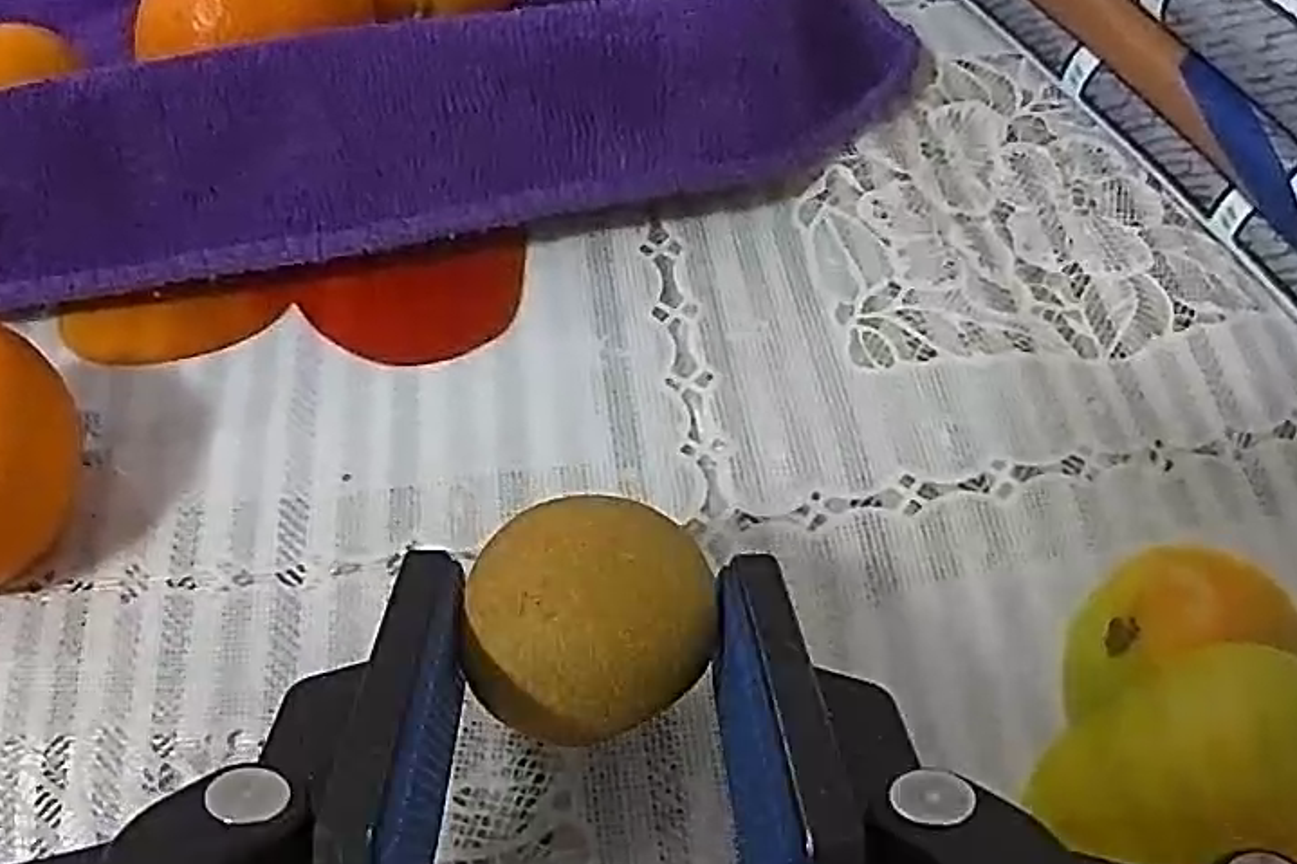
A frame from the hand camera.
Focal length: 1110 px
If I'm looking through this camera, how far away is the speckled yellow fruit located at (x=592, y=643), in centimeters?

10.3 centimeters.

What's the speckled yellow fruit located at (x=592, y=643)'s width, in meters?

0.026 meters.

